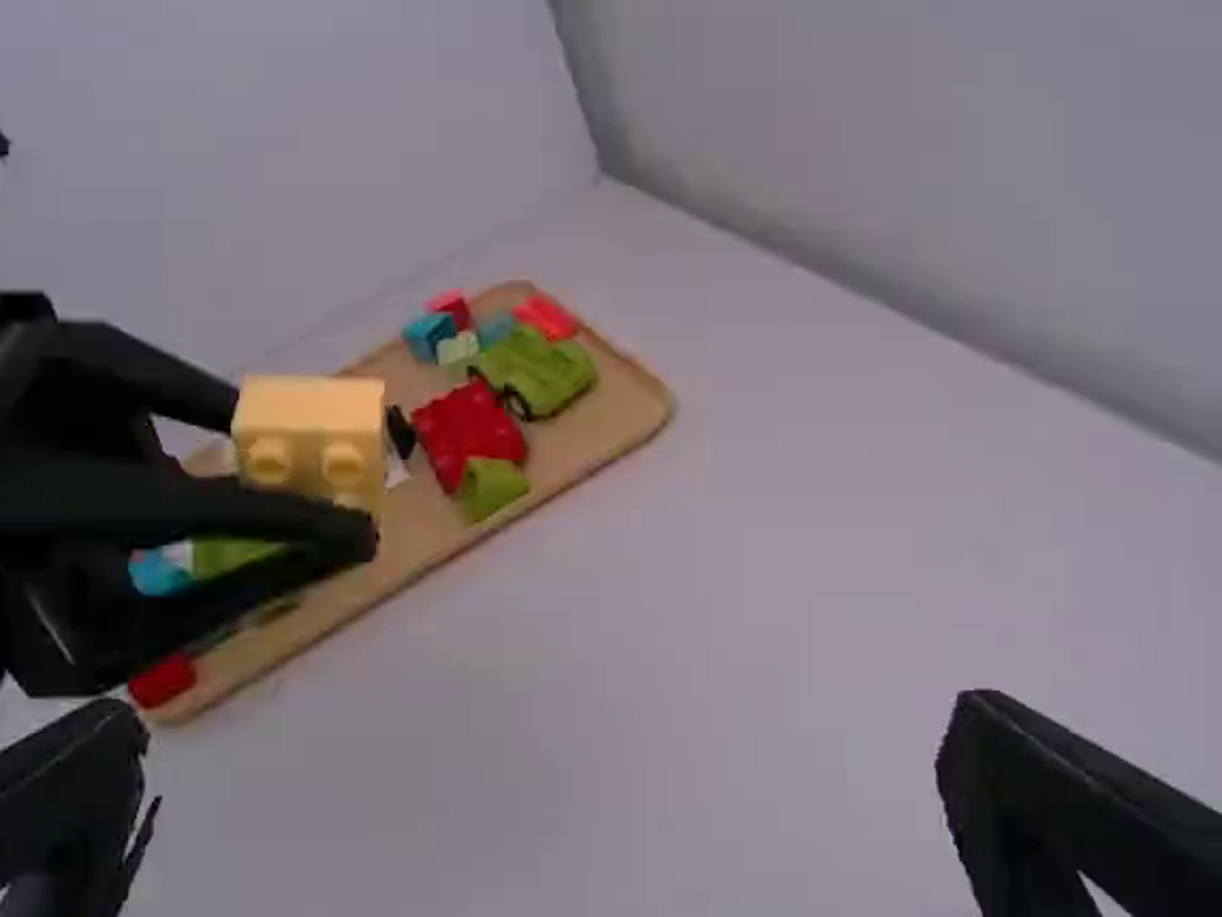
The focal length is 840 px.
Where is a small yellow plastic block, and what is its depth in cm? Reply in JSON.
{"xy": [308, 430], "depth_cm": 18.5}
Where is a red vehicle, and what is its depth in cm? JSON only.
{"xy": [460, 426], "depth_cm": 55.8}
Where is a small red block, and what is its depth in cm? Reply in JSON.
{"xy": [180, 676], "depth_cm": 49.0}
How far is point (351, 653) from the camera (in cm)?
47.7
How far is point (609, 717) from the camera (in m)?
0.393
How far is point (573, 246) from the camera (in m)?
0.772
